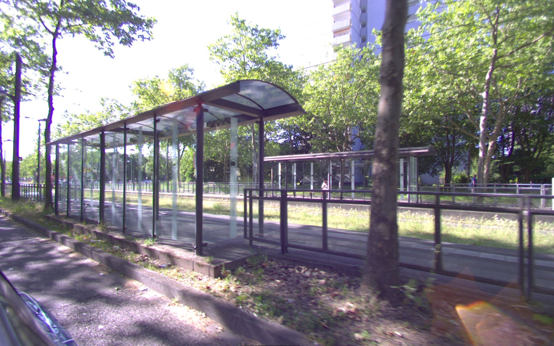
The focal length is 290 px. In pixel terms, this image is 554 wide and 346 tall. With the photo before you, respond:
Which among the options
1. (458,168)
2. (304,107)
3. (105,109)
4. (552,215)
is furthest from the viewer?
(458,168)

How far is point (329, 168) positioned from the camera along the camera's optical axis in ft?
56.0

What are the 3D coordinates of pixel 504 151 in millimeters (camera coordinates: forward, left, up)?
(27923, -22461, 1898)

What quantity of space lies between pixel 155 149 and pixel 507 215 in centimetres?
1077

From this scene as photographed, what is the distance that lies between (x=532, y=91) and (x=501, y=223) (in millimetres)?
19181

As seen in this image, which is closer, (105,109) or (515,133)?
(515,133)

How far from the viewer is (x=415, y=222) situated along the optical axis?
8208 mm

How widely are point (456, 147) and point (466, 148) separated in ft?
5.83

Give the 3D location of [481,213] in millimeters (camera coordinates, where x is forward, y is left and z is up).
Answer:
(9764, -7083, -1370)

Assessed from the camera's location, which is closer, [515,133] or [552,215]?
[552,215]

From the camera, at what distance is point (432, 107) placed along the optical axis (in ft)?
68.8

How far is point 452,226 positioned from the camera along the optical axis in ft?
25.7

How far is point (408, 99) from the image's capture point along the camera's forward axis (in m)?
2.75

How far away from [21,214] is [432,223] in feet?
47.4

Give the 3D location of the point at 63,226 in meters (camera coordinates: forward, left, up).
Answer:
(8.23, 5.99, -1.52)

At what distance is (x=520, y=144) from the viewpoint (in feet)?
91.6

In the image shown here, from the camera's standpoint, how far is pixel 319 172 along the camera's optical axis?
133ft

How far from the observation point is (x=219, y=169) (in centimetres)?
6387

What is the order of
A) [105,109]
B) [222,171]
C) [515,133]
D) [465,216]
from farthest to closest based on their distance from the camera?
[222,171] → [105,109] → [515,133] → [465,216]

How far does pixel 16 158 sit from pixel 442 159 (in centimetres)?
4587

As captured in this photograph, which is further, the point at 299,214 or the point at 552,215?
the point at 299,214

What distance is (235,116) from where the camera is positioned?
6.10 m

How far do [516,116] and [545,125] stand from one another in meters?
2.02
